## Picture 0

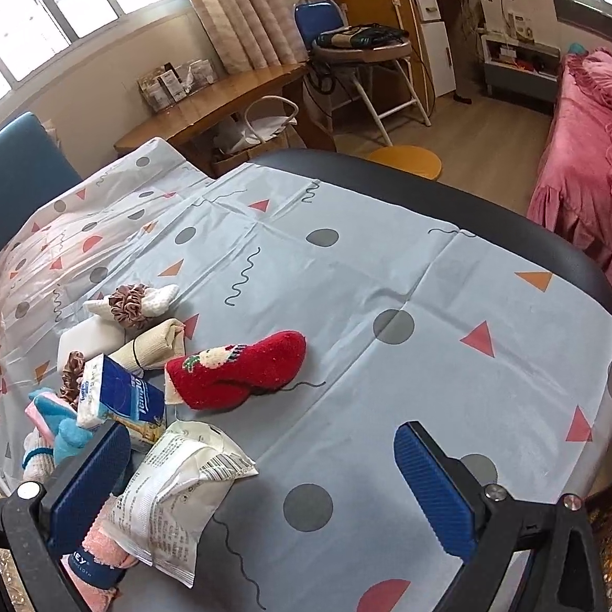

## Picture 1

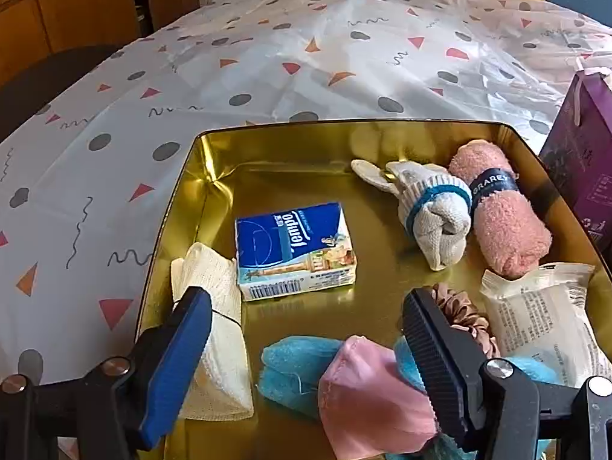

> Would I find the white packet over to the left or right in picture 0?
left
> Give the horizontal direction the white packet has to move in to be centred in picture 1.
left
